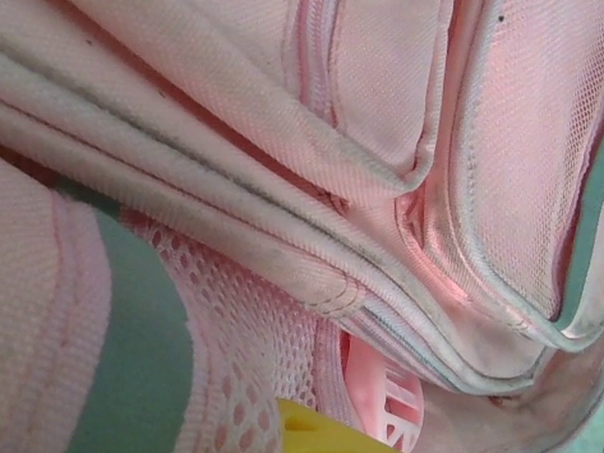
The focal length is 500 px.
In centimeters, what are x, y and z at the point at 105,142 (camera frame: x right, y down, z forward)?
(-3.1, -1.3, 7.7)

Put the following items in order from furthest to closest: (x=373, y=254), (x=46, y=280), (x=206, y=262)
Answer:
1. (x=373, y=254)
2. (x=206, y=262)
3. (x=46, y=280)

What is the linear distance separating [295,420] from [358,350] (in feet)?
0.225

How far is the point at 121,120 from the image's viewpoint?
0.260ft

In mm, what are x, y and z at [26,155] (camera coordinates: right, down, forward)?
(-41, -11, 71)

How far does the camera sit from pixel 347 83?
11.9 centimetres

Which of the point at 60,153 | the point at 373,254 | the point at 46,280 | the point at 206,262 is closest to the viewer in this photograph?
the point at 46,280

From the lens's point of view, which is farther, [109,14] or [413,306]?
[413,306]

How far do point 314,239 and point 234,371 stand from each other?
5.5 cm

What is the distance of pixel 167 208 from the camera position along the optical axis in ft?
0.291

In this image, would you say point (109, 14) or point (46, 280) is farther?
point (109, 14)

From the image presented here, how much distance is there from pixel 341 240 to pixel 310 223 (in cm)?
1.1

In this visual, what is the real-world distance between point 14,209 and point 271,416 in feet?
0.127

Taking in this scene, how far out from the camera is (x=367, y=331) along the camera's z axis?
5.49 inches

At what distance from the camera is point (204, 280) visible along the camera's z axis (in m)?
0.100

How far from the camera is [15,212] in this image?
0.052 metres

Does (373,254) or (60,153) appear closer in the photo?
(60,153)

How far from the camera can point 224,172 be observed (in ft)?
0.303

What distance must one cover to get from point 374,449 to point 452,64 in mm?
109

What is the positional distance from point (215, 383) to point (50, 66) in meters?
0.051

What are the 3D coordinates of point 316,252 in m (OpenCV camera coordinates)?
(0.003, 0.006, 0.112)

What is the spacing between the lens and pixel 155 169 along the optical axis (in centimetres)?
8.4

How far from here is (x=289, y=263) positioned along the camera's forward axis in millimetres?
111
